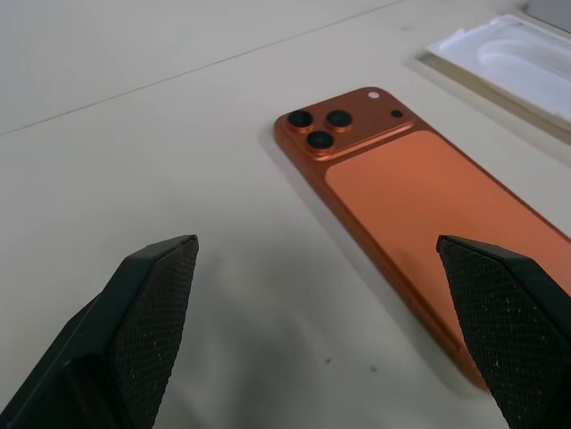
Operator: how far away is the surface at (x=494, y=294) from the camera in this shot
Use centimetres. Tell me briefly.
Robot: The surface at (x=494, y=294) appears at a camera distance of 7.5cm.
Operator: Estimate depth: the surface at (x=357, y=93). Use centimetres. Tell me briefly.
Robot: The surface at (x=357, y=93) sits 20.0cm from the camera.
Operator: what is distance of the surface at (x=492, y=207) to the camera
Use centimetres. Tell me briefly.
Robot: The depth of the surface at (x=492, y=207) is 15.4cm.
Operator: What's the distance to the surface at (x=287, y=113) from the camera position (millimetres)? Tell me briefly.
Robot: The estimated depth of the surface at (x=287, y=113) from the camera is 187mm.
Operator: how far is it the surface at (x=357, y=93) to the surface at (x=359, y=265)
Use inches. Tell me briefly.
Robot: The vector from the surface at (x=357, y=93) to the surface at (x=359, y=265) has a length of 4.2in.
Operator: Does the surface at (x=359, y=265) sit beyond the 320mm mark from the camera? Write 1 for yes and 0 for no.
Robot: 0
